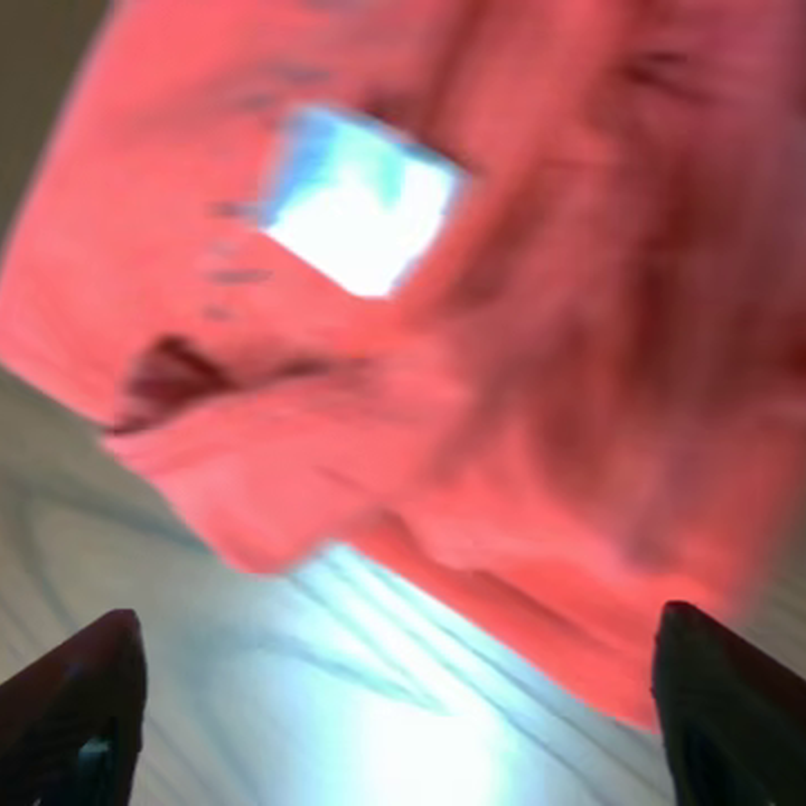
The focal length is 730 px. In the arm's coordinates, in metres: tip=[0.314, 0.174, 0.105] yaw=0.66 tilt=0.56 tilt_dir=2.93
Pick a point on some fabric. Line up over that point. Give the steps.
Fabric: at (542, 424)
Where the gripper would land: (535, 537)
Gap right in the picture ≈ 0.003 m
Gap up in the picture ≈ 0.028 m
Picture right, in the arm's axes = (cos(yaw), sin(yaw)) = (cos(0.66), sin(0.66)) = (0.790, 0.613)
Picture up, in the arm's axes = (-sin(yaw), cos(yaw)) = (-0.613, 0.790)
Move = gap right · picture right + gap up · picture up = 0.003 · (0.790, 0.613) + 0.028 · (-0.613, 0.790) = (-0.015, 0.024) m
Goal = tip + move = (0.314, 0.174) + (-0.015, 0.024) = (0.299, 0.198) m
Length of the move = √((-0.015)² + 0.024²) = 0.028 m
Lined up before moving (within 0.02 m)? 0.028 ≥ 0.02, so no
